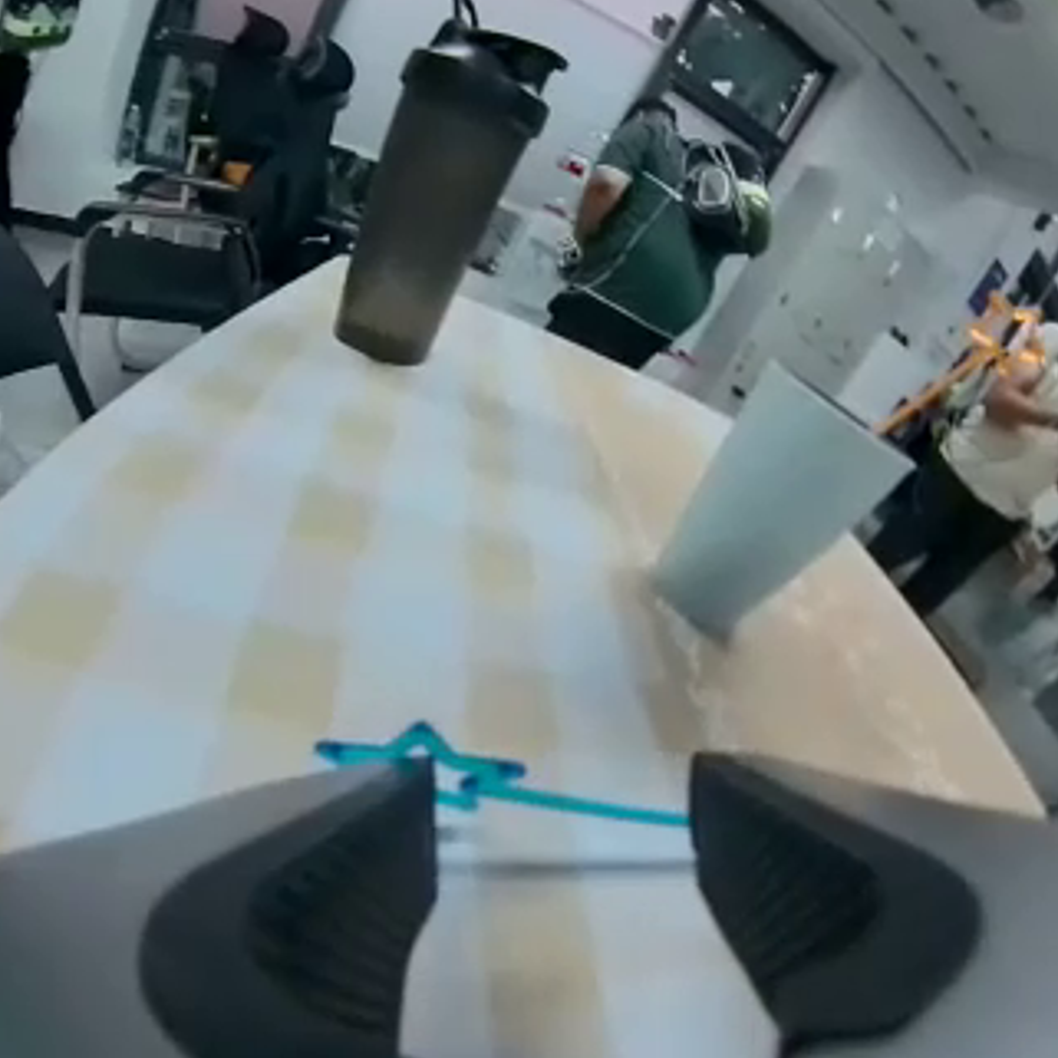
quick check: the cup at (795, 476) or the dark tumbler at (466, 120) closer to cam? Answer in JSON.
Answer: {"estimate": "cup"}
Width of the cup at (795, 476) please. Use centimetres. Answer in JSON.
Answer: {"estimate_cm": 6.4}
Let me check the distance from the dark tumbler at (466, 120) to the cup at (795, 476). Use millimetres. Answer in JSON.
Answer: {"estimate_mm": 254}
